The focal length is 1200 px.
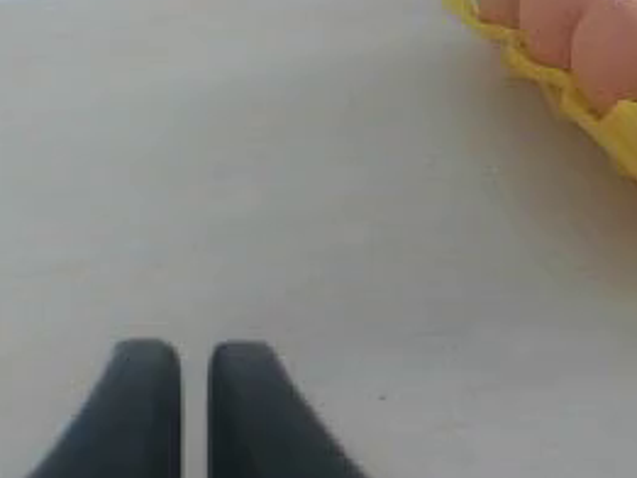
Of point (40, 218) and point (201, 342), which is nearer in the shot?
point (201, 342)

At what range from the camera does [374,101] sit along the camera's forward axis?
53.9 cm

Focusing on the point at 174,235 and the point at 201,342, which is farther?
the point at 174,235

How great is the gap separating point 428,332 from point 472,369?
0.022 m

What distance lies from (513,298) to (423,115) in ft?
0.421

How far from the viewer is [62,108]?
56.0cm

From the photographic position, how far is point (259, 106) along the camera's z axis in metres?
0.547

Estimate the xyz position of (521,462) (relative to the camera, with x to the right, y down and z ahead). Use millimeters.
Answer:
(58, 64, 363)

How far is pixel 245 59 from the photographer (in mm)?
589

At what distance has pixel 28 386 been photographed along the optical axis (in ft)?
1.310

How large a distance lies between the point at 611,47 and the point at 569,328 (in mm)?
98

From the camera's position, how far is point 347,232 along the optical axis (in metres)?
0.455

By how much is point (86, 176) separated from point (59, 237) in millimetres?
46

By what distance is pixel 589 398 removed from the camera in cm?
38.0

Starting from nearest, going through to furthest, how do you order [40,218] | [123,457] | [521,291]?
[123,457], [521,291], [40,218]

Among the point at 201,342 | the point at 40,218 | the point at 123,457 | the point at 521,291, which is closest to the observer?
the point at 123,457

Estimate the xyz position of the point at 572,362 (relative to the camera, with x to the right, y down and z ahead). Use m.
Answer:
(0.079, 0.038, 0.393)

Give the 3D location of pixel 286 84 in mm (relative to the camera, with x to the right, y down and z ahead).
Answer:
(-15, -73, 565)

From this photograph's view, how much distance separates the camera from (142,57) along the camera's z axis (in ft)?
1.966

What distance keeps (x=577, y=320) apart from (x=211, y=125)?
0.651 feet

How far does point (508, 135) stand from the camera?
0.501m

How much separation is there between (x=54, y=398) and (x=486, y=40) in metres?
0.280

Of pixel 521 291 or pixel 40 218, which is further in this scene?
pixel 40 218
